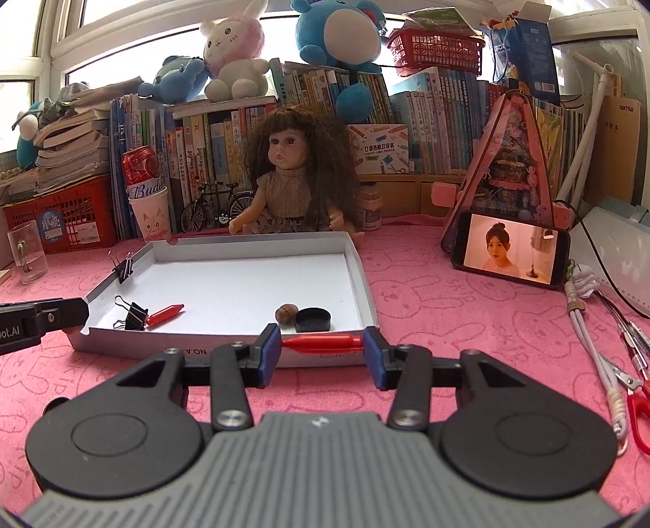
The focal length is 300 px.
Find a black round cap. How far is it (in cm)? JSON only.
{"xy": [310, 319], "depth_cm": 27.6}
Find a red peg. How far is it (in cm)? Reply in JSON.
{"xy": [170, 312], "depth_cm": 28.5}
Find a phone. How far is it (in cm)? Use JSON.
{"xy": [520, 252], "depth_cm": 33.8}
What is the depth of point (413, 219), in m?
0.565
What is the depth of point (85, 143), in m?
0.435
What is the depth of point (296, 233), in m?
0.423
